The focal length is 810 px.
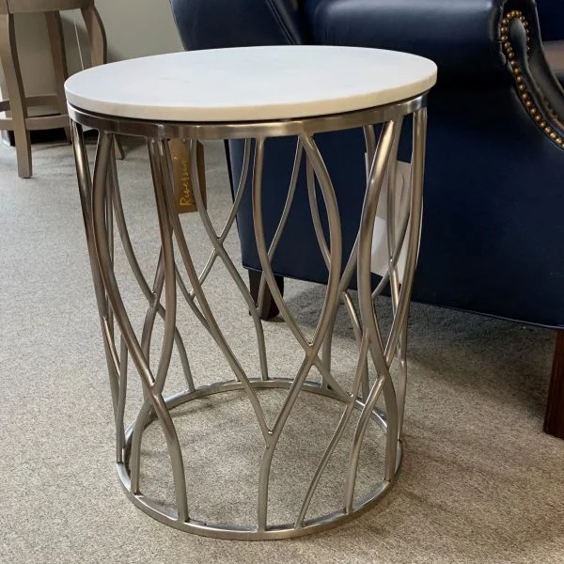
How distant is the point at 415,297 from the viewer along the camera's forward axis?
138 centimetres

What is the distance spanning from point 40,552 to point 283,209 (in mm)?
712

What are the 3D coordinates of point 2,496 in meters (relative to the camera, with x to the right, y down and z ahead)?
(-0.41, 0.31, 1.18)

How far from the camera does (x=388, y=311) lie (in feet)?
5.49

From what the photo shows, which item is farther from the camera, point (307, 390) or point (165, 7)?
point (165, 7)

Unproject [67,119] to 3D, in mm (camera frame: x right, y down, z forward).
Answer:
(-776, -586, 2910)

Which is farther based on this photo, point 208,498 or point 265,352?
point 265,352

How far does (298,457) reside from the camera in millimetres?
1247

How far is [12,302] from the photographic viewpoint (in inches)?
71.9

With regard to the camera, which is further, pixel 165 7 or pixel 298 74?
pixel 165 7

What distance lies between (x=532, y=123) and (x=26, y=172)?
6.78ft

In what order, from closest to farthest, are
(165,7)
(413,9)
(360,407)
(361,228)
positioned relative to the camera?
1. (361,228)
2. (413,9)
3. (360,407)
4. (165,7)

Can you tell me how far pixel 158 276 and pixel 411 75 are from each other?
0.45 metres

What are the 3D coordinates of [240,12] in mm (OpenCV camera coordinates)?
(-63, -408, 1221)

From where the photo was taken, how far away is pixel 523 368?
1466 millimetres

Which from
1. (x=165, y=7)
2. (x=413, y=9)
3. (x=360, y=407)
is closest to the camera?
(x=413, y=9)

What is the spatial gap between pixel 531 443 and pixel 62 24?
2621mm

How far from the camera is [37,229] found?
2.28 m

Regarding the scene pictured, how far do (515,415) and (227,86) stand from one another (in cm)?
76

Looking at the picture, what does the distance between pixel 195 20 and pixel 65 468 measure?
2.39 feet

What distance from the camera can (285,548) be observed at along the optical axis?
1.07m

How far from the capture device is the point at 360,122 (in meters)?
0.87

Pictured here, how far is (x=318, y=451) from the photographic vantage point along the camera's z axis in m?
1.26
